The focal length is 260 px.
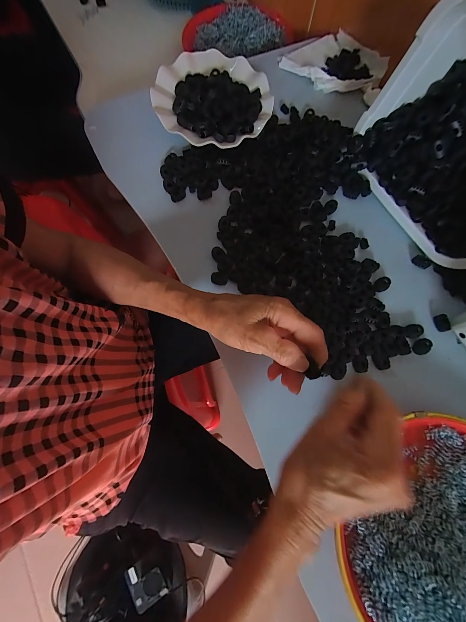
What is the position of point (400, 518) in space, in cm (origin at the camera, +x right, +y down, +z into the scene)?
(16.1, 19.9, 24.5)

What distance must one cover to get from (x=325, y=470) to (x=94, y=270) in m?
0.302

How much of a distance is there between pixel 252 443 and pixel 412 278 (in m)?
0.780

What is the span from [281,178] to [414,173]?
0.570 feet

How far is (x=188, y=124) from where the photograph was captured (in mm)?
381

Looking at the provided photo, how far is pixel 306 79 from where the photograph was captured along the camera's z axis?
434 millimetres

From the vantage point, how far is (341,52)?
445 millimetres

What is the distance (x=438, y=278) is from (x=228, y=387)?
0.782 metres

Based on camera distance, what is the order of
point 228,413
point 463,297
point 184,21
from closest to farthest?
1. point 463,297
2. point 184,21
3. point 228,413

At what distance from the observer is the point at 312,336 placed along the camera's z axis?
23.6 centimetres

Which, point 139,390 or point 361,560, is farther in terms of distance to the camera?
point 139,390

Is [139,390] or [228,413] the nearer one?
[139,390]

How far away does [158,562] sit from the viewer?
545mm

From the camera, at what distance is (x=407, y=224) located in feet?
1.173

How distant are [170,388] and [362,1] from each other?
779 mm

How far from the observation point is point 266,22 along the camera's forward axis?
531mm

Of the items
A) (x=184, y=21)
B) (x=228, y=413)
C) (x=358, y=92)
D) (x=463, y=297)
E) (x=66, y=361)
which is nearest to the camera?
(x=66, y=361)

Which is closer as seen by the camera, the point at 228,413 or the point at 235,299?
the point at 235,299

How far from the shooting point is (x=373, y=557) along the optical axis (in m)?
0.237

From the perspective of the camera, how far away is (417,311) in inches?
12.96

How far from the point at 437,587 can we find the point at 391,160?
46.3cm

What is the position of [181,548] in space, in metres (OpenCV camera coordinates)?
(-0.123, 0.564, 0.606)

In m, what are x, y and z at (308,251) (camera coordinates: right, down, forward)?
(0.104, -0.082, 0.352)
